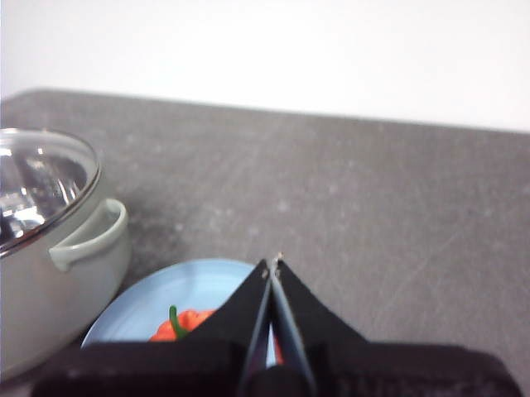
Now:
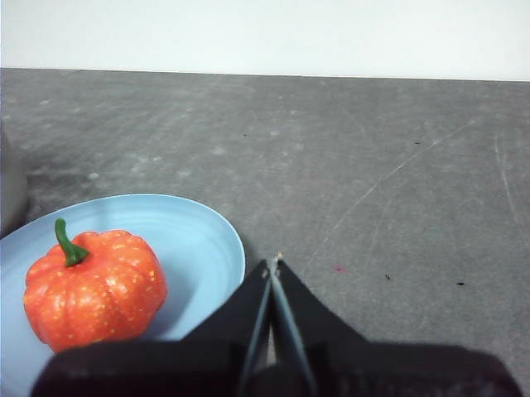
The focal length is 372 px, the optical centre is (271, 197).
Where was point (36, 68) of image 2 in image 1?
[118, 94]
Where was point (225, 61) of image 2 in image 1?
[288, 99]
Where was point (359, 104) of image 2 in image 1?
[416, 158]
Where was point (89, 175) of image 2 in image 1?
[175, 227]
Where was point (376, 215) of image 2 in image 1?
[425, 295]
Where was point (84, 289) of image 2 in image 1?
hidden
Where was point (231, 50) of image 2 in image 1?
[294, 89]
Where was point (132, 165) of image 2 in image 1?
[209, 218]
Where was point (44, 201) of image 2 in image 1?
[140, 253]
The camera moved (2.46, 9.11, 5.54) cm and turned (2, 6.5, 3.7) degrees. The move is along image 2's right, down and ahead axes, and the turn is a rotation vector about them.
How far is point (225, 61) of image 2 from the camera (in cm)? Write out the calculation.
In image 1: (288, 99)
Lens distortion: small
With the camera's turn undone = (288, 99) rotated by (-2, -6.5, -3.7) degrees = (240, 113)
Disparity in y = 113 - 61 = 52 px
Pixels from centre = 113 - 197 = -84 px
Depth = (focal length · move down - pixels from centre · move ahead) / disparity = (372 · 9.11 - (-84) · 5.54) / 52 = (3388.92 - (-465.36)) / 52 = 3854.28 / 52 = 74.1 cm
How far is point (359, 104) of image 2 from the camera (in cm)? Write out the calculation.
In image 1: (416, 158)
Lens distortion: small
With the camera's turn undone = (416, 158) rotated by (-2, -6.5, -3.7) degrees = (367, 165)
Disparity in y = 165 - 104 = 61 px
Pixels from centre = 165 - 197 = -32 px
Depth = (focal length · move down - pixels from centre · move ahead) / disparity = (372 · 9.11 - (-32) · 5.54) / 61 = (3388.92 - (-177.28)) / 61 = 3566.2 / 61 = 58.5 cm
